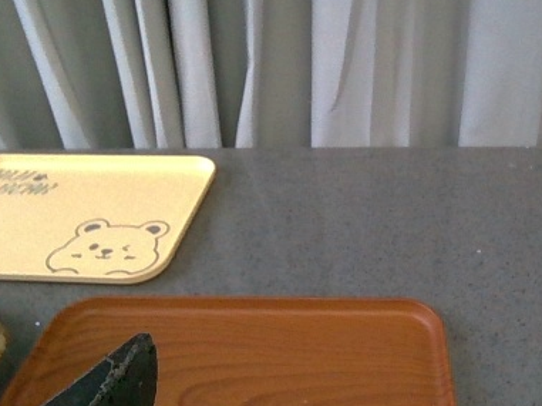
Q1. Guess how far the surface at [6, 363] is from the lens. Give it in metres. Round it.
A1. 0.44 m or so.

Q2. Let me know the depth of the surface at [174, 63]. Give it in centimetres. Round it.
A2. Roughly 69 cm from the viewpoint.

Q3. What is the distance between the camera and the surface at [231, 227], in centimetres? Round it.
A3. Roughly 57 cm.

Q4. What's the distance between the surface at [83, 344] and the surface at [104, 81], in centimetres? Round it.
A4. Roughly 39 cm.

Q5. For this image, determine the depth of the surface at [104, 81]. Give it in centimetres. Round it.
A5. 73 cm, roughly.

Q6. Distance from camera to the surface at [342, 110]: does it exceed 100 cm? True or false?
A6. false

